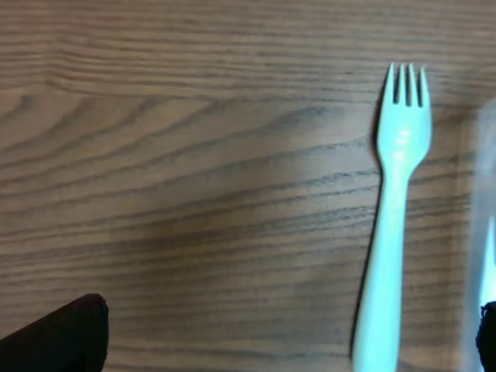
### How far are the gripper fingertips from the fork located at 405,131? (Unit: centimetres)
My estimate: 12.5 cm.

